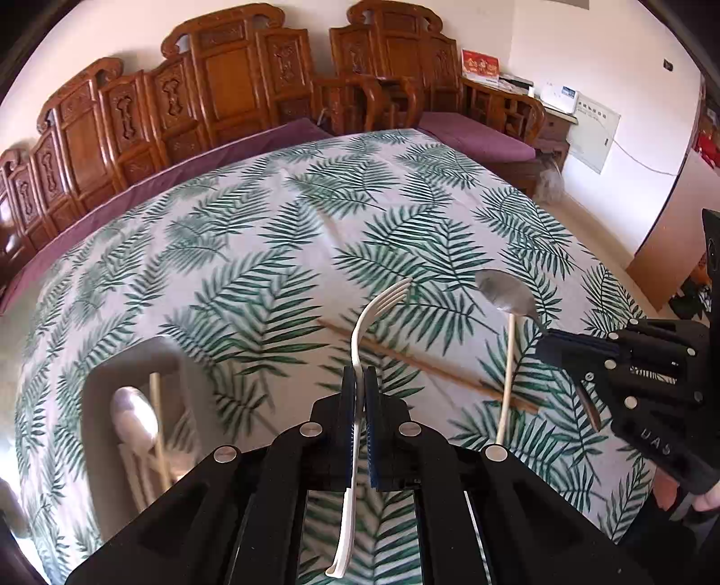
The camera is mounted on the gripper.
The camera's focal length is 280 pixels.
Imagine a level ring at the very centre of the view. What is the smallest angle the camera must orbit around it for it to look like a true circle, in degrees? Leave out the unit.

40

